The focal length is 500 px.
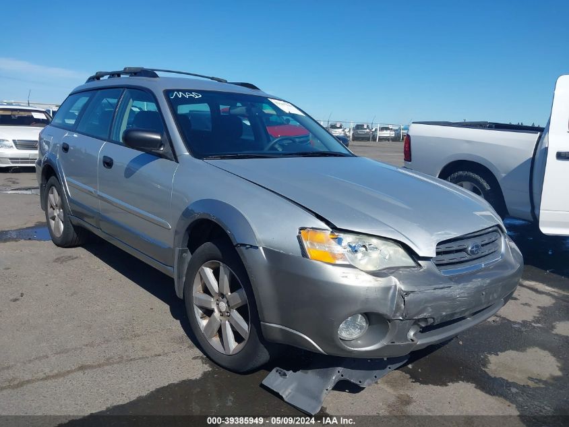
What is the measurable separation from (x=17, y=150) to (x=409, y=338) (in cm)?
1088

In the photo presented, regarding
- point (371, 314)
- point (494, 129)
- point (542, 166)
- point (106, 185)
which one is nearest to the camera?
point (371, 314)

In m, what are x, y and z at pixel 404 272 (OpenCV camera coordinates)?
(0.58, 0.28, 2.39)

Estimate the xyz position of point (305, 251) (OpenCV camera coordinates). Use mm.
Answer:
(98, 180, 2389)

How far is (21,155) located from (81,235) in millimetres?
7032

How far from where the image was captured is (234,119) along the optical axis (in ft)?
12.4

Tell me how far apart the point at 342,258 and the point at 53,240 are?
4058mm

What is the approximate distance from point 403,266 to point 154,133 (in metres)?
1.85

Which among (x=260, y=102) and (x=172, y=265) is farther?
(x=260, y=102)

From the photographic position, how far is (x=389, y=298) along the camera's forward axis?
232cm

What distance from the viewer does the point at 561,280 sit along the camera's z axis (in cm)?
485

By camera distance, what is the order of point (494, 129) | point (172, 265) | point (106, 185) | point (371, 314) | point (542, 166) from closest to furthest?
1. point (371, 314)
2. point (172, 265)
3. point (106, 185)
4. point (542, 166)
5. point (494, 129)

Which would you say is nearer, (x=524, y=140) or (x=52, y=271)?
(x=52, y=271)

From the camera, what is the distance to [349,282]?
2301 millimetres

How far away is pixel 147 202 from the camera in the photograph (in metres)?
3.46

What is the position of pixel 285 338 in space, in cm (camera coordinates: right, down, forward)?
(1, 62, 248)

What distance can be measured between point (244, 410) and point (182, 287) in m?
0.95

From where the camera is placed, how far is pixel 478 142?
6.03m

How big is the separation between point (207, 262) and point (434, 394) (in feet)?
4.88

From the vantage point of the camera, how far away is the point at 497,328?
3.72 meters

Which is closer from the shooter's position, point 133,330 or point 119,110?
point 133,330

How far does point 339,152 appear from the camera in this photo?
13.2ft

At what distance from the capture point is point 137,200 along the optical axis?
356 centimetres
